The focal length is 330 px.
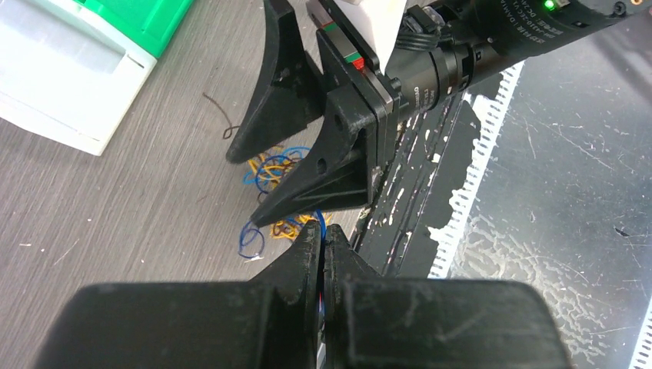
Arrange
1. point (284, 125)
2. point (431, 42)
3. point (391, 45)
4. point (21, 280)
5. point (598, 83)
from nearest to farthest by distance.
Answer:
1. point (391, 45)
2. point (431, 42)
3. point (284, 125)
4. point (21, 280)
5. point (598, 83)

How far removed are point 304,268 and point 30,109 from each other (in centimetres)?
41.6

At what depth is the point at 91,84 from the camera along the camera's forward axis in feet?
1.204

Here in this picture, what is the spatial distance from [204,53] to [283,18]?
0.260 m

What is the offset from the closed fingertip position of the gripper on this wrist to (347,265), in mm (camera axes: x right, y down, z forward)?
(8, 4, -57)

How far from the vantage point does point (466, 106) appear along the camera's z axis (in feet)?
1.468

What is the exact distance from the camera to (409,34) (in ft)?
0.568

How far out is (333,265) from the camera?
92 mm

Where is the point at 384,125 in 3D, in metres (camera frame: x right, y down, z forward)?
(0.027, -0.028, 0.152)

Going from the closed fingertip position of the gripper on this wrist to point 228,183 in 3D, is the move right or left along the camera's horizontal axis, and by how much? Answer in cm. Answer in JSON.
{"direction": "left", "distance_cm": 11.3}

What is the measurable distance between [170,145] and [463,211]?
1.249 ft

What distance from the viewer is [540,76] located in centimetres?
47.1

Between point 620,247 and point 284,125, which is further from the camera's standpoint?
point 620,247

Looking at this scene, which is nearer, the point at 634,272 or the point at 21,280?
the point at 21,280

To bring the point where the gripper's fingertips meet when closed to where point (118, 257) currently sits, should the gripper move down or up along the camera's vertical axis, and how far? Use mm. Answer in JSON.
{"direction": "down", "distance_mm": 62}

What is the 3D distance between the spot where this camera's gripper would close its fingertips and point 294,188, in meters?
0.051

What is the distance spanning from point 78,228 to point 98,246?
0.029m

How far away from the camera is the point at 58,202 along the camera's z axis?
0.363m

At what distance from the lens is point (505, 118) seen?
1.511ft

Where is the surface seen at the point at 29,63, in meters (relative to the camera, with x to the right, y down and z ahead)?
(-0.320, -0.133, 0.356)

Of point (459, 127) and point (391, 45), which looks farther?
point (459, 127)

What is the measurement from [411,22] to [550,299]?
47.4 centimetres

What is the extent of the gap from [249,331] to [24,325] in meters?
0.473

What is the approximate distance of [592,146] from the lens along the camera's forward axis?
0.487 metres

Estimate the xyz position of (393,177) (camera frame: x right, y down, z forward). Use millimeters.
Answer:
(88, -11, 433)

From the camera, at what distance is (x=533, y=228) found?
468 mm

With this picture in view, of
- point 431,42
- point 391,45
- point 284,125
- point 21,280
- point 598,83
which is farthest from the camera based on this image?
point 598,83
